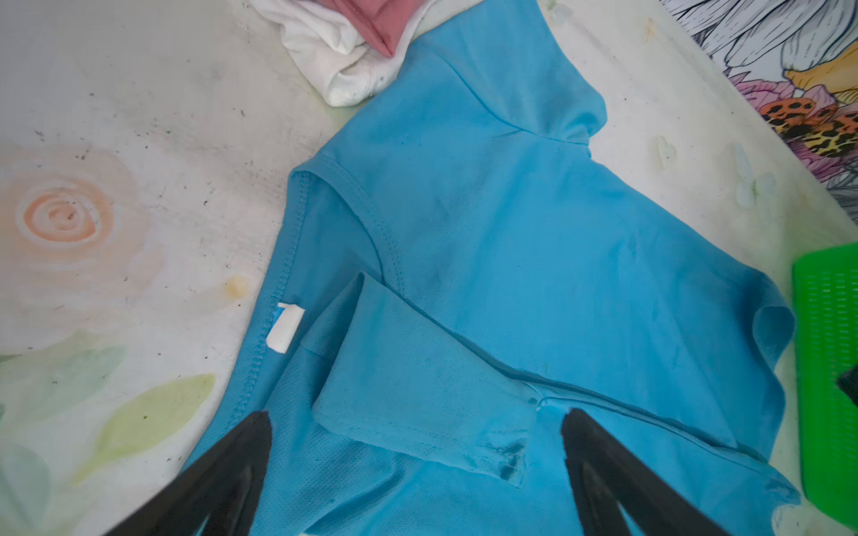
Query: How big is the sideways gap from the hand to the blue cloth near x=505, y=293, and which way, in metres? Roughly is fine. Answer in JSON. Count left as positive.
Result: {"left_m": -0.07}
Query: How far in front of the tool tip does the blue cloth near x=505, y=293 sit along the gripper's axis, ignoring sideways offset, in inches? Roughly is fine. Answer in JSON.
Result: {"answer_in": 5}
